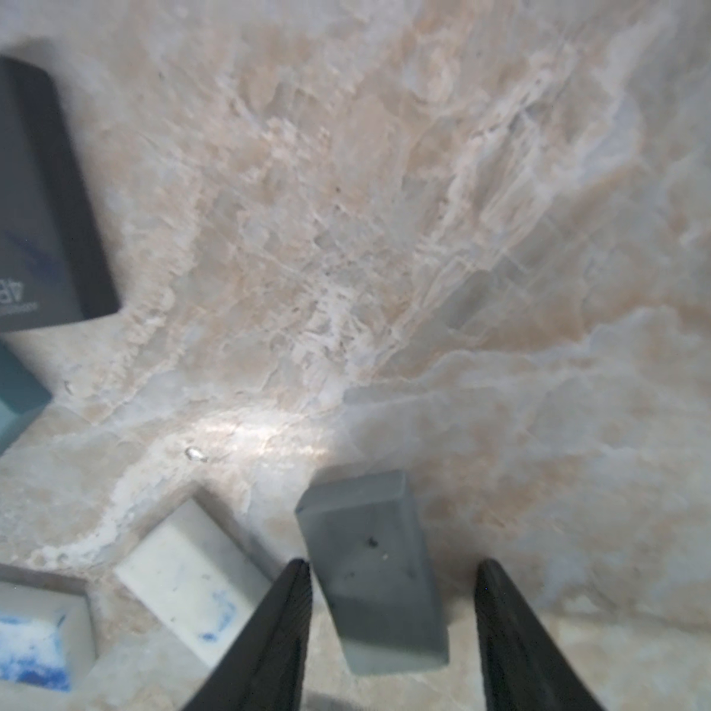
Q1. How must the plain pale eraser at x=186, y=571 translate in the camera frame (left/right, up/down, forward/back) to arrive where the grey eraser at x=356, y=516 is?
A1. Right 4.1 cm, then up 1.6 cm, then back 1.1 cm

Q2. Is the width of the grey eraser at x=356, y=516 greater than 5.6 cm? Answer yes or no.
A2. No

